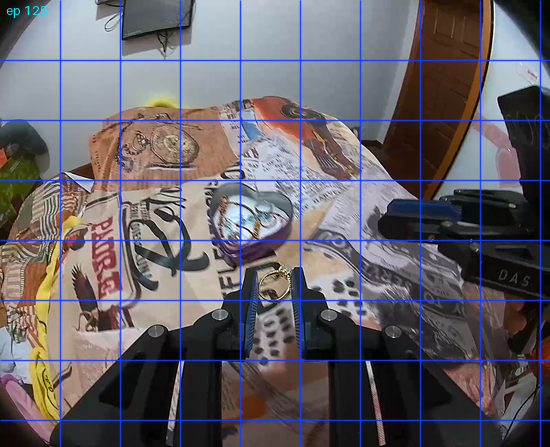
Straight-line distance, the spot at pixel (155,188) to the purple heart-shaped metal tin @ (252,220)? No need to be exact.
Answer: approximately 11 inches
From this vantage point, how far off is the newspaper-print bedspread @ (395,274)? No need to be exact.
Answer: approximately 8 inches
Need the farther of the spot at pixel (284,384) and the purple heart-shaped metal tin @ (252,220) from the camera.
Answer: the purple heart-shaped metal tin @ (252,220)
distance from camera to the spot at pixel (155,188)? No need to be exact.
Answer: approximately 15 inches
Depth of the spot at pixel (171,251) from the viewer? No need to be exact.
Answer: approximately 9 inches
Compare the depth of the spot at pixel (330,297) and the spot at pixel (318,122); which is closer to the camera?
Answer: the spot at pixel (330,297)
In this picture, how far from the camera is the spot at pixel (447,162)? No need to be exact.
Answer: approximately 35 inches
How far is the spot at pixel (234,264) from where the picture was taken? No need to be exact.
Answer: approximately 9 inches
